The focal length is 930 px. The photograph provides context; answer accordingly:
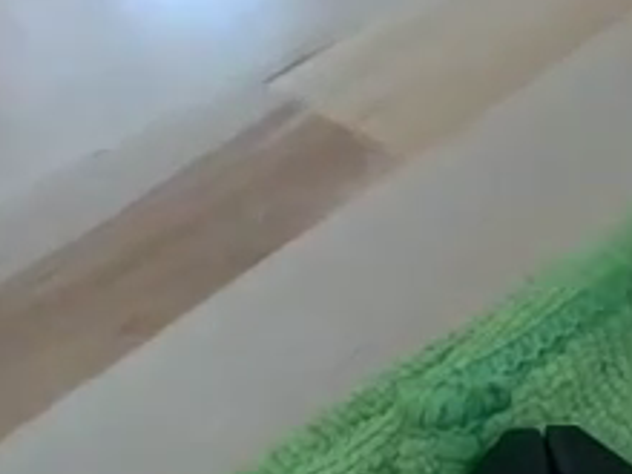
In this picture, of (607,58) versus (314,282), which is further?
(607,58)

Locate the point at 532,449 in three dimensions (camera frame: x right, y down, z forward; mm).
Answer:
(23, 22, 94)

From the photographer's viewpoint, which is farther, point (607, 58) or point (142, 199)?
point (607, 58)

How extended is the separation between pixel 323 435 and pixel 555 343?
33 mm

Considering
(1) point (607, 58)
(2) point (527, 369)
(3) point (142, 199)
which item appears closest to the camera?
(2) point (527, 369)

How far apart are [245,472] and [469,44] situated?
11.7 cm

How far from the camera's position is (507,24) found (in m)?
0.210

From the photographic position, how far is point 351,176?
0.172 meters

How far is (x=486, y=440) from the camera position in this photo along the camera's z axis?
0.115 m

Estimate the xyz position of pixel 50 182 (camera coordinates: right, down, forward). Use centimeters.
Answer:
(-4.6, -0.9, 17.5)

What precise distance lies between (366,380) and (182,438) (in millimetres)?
27

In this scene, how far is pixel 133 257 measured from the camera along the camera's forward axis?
0.523 ft

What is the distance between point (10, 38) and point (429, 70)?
9.0cm

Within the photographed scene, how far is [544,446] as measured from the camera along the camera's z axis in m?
0.095

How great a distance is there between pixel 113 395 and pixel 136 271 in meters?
0.026

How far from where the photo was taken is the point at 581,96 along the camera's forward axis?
0.188 metres

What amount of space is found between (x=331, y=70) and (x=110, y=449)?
9.8 cm

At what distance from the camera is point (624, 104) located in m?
0.185

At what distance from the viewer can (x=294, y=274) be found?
15.5cm

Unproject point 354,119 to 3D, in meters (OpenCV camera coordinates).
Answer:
(0.008, -0.023, 0.185)

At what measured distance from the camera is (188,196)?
0.559 feet

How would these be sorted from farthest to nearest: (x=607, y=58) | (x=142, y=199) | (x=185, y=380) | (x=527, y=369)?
(x=607, y=58) → (x=142, y=199) → (x=185, y=380) → (x=527, y=369)
